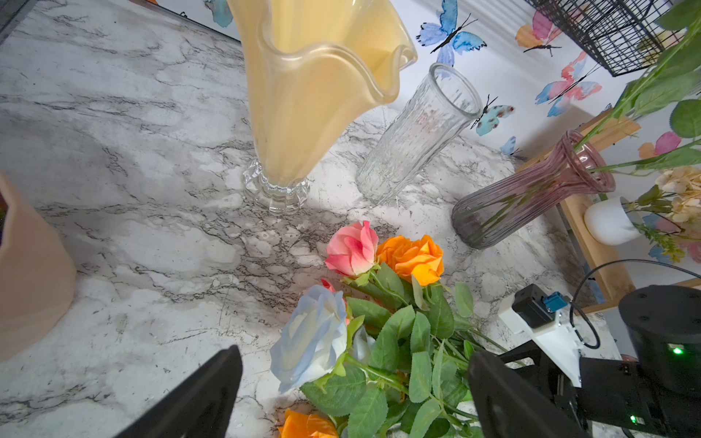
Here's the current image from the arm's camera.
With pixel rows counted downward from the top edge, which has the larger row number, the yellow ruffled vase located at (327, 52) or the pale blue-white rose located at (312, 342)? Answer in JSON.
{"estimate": "the pale blue-white rose"}
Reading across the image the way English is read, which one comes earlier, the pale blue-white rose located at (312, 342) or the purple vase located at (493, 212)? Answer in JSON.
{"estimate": "the pale blue-white rose"}
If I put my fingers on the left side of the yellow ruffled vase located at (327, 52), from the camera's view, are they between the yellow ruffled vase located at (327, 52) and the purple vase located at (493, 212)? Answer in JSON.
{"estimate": "no"}
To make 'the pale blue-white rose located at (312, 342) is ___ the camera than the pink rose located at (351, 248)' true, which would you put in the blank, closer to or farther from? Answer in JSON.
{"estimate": "closer to"}
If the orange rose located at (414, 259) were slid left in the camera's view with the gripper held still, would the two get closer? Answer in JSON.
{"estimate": "yes"}
